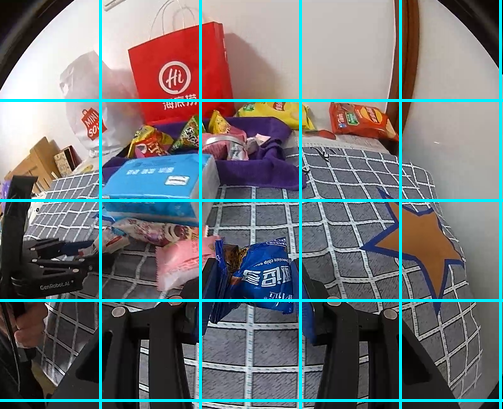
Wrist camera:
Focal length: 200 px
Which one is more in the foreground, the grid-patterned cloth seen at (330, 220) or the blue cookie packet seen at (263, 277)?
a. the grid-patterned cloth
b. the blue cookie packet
b. the blue cookie packet
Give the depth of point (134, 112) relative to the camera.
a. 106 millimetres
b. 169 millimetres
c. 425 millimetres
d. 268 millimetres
c. 425 millimetres
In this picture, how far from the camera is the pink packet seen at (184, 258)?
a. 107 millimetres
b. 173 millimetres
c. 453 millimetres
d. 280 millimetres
b. 173 millimetres
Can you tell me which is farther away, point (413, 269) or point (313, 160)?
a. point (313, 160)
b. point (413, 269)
a. point (313, 160)
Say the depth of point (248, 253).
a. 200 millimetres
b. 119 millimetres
b. 119 millimetres
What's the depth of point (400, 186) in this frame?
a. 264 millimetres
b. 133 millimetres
a. 264 millimetres
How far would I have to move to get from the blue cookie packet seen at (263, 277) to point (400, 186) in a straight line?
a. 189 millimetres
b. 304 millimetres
b. 304 millimetres
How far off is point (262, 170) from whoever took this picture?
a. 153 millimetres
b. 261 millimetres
b. 261 millimetres
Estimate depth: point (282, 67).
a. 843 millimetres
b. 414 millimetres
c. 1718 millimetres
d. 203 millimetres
b. 414 millimetres
